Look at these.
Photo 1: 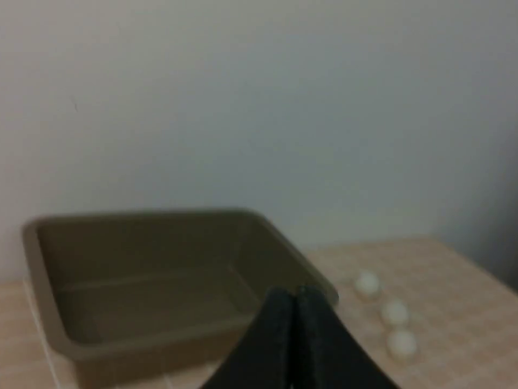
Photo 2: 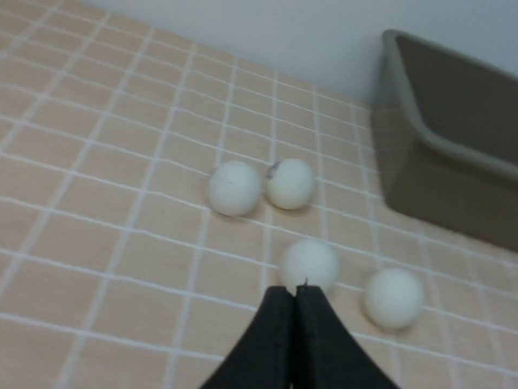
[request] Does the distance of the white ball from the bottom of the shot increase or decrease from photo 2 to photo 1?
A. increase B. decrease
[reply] B
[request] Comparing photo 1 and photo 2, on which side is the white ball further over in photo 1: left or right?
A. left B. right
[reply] B
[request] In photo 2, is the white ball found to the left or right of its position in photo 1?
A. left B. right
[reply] A
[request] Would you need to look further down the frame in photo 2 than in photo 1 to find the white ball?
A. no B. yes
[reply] A
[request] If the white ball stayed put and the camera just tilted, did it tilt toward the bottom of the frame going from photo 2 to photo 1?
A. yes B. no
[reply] B
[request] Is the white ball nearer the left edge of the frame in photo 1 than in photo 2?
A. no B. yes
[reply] A
